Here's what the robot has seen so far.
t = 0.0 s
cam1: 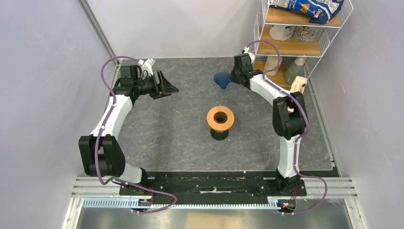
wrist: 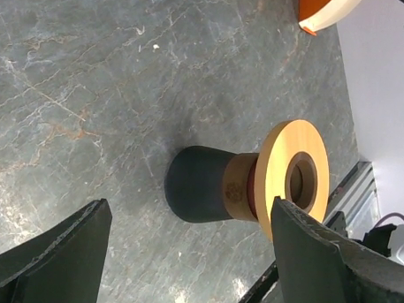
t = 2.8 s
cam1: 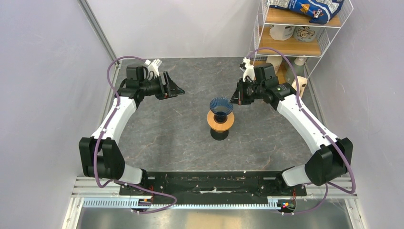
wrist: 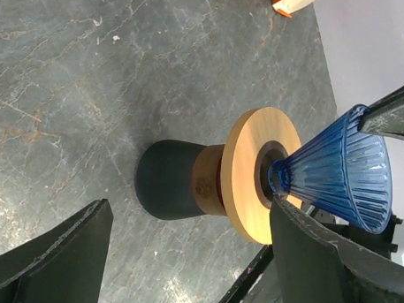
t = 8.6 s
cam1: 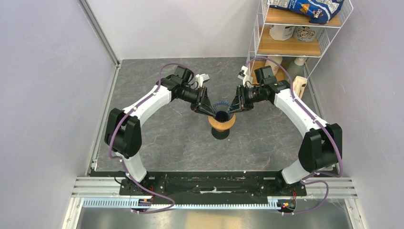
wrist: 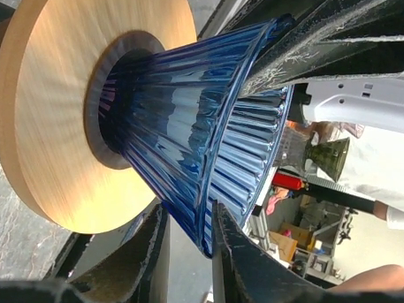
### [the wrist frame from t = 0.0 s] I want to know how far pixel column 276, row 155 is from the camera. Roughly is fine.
32 cm

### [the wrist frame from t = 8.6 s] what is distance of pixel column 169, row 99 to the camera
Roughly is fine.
13 cm

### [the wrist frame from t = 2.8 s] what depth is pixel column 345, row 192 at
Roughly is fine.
26 cm

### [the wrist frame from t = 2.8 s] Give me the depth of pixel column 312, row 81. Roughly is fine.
74 cm

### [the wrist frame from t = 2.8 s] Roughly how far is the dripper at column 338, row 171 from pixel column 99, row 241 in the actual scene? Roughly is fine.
18 cm

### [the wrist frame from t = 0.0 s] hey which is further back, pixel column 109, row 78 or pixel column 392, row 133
pixel column 392, row 133

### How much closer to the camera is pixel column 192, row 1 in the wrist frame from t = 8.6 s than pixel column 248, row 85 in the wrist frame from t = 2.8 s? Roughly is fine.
10 cm

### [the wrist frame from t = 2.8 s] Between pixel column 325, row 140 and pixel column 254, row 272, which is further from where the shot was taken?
pixel column 254, row 272

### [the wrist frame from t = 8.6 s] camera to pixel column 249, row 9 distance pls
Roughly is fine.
15 cm

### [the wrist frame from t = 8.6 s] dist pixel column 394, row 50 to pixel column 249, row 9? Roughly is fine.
7 cm

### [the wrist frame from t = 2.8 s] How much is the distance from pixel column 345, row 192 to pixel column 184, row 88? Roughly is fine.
26 cm

